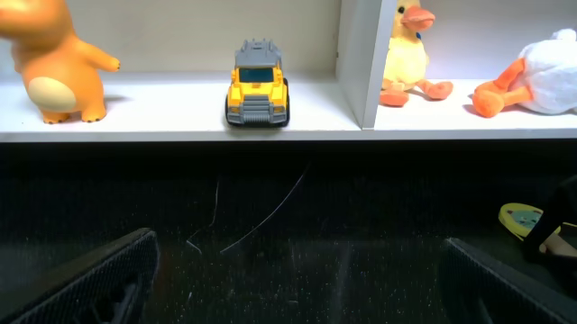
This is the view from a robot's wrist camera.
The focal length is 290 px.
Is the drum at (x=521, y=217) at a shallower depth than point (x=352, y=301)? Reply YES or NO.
NO
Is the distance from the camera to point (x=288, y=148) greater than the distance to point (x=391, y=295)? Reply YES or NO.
YES
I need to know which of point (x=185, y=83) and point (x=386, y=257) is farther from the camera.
Point (x=185, y=83)
